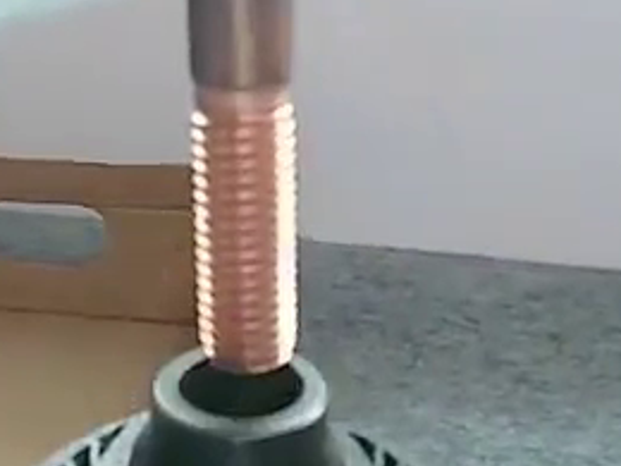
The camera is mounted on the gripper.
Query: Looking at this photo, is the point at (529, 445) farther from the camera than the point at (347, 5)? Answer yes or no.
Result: no
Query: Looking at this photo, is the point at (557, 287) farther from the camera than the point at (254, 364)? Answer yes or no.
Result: yes
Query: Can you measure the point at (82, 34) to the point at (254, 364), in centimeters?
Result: 35.0
